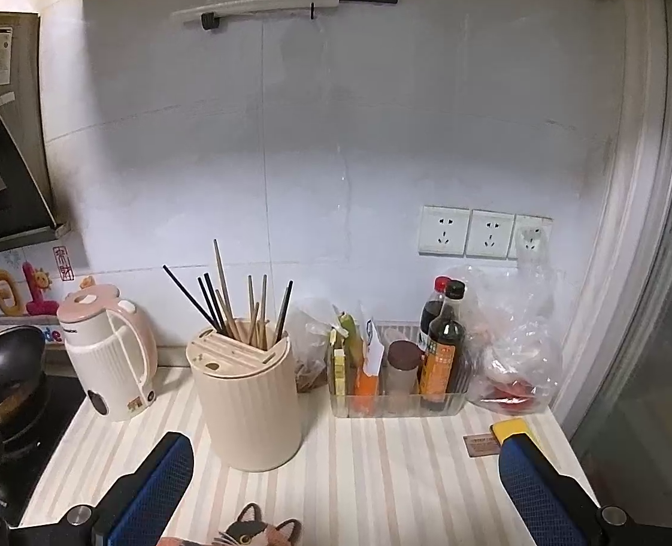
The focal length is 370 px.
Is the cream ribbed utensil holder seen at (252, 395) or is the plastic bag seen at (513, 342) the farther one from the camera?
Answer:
the plastic bag
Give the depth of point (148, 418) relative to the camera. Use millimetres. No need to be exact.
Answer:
591 mm
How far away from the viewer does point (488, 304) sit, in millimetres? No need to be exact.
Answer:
635 mm
